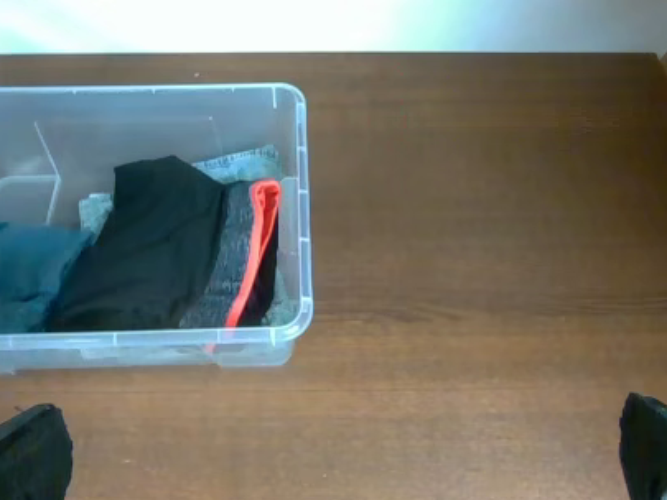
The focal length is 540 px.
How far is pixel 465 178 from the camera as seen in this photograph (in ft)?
2.221

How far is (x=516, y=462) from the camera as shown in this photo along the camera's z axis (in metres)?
0.509

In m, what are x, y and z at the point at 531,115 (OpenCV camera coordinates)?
(0.273, -0.185, 0.737)

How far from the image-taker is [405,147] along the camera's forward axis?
0.698 metres

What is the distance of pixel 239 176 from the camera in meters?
0.578

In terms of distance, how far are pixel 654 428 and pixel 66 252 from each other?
0.532 metres

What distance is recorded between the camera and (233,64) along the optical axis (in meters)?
0.759

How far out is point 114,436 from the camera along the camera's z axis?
0.502 meters

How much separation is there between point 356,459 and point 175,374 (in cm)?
19.6

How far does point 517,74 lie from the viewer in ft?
2.546

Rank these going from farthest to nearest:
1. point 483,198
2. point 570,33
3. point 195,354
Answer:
point 570,33 → point 483,198 → point 195,354

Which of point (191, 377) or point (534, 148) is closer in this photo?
point (191, 377)

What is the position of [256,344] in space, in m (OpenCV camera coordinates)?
(-0.061, 0.074, 0.422)

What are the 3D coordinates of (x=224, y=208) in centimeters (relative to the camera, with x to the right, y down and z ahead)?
(-10.9, -4.2, 53.7)

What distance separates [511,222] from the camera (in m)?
0.647

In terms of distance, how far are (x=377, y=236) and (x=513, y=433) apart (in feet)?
0.827

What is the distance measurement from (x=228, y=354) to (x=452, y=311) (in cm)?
24.7

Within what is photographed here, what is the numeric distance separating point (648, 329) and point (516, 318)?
0.145m

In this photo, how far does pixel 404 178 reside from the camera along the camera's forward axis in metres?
0.672

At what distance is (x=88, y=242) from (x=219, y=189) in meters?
0.142

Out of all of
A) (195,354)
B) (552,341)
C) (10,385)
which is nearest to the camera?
(195,354)

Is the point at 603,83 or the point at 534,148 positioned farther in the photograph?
the point at 603,83

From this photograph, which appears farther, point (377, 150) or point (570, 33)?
point (570, 33)
